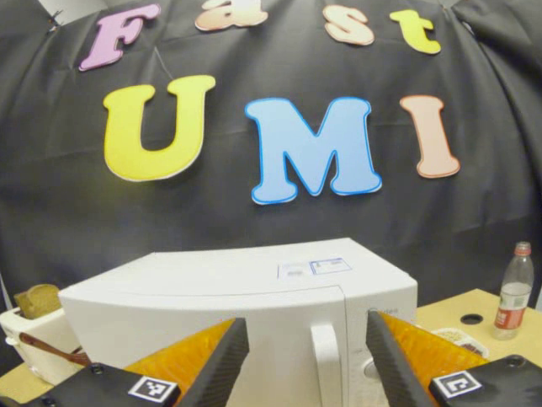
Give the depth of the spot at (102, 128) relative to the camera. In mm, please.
About 667 mm
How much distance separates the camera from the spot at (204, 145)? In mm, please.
About 710 mm
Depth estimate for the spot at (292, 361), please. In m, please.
About 0.236 m
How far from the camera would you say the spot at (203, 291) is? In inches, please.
About 11.2 in
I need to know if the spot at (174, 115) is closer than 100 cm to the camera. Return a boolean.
True
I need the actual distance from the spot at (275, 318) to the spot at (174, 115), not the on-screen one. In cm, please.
About 69.5 cm
